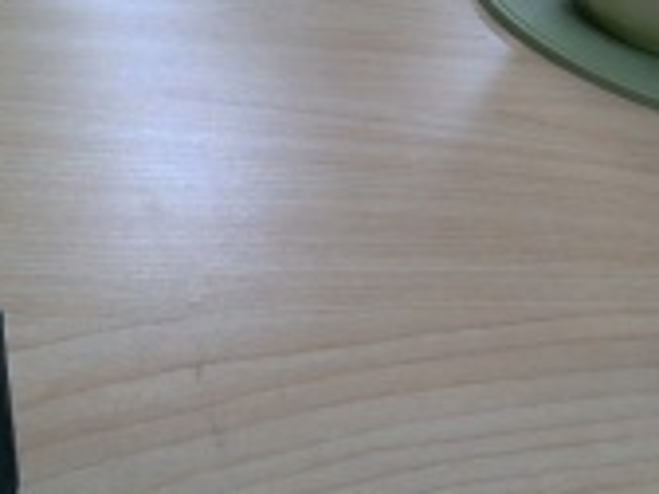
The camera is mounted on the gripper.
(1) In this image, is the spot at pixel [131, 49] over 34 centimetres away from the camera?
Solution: No
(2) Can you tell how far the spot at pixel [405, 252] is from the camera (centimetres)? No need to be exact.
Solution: The camera is 22 centimetres from the spot at pixel [405, 252].
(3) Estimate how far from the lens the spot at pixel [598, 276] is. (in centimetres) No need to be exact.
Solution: It's about 24 centimetres away.
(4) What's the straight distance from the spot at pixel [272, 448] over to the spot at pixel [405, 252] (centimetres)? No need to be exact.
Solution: Roughly 8 centimetres in a straight line.
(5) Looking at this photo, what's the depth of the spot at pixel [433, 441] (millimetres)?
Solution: Estimated at 173 millimetres.
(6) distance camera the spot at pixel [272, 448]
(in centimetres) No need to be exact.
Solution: Roughly 16 centimetres.
